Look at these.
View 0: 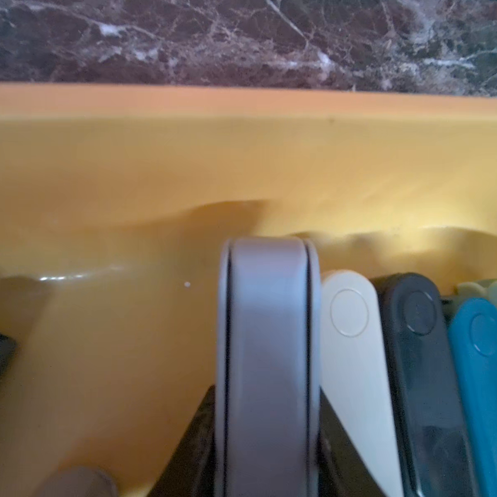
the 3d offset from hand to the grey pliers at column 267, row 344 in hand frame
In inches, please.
right 0.0 inches / up 1.4 inches / back 0.4 inches
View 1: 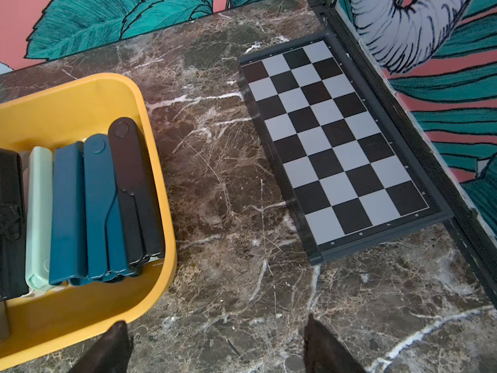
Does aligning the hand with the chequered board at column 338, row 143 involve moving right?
yes
